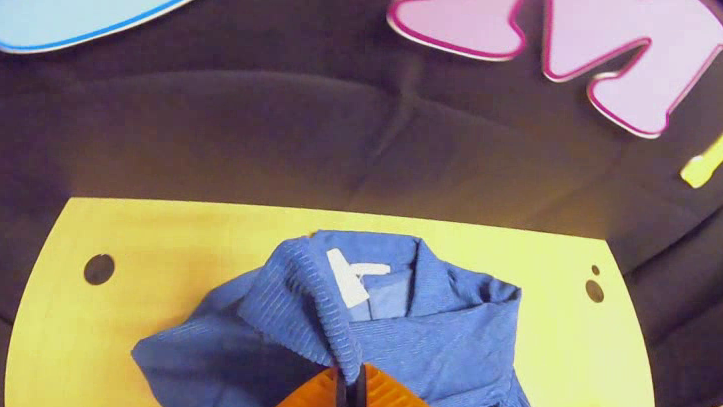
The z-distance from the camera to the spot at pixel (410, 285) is 16.8 inches.
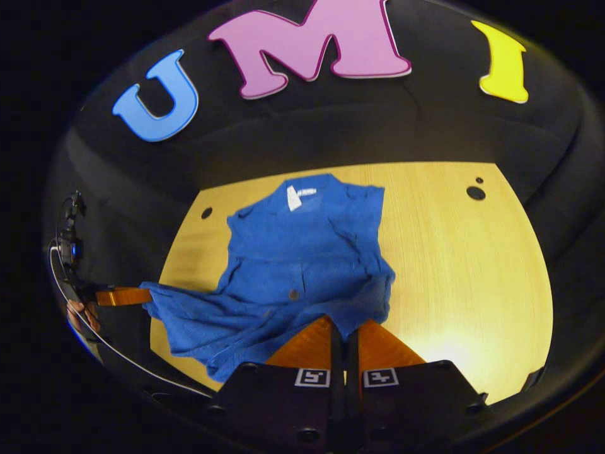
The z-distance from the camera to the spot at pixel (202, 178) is 26.5 inches.
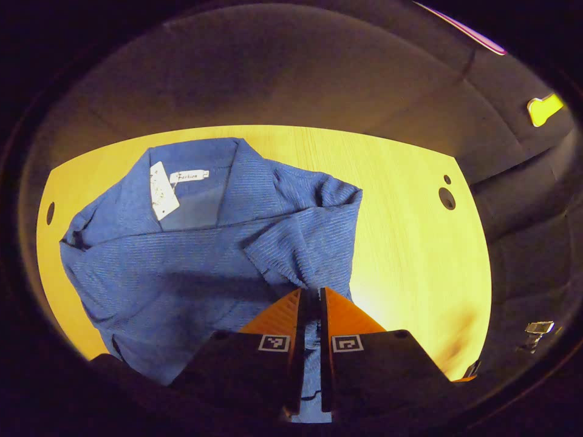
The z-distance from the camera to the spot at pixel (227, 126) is 9.8 inches.
